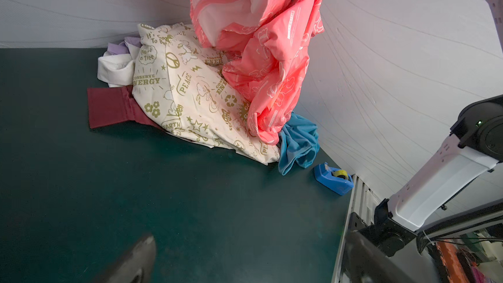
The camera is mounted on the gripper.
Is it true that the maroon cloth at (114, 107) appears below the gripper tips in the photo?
no

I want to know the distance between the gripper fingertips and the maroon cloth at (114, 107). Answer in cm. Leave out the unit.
39.0

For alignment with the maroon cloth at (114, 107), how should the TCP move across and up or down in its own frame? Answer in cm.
left by 25.3 and down by 3.1

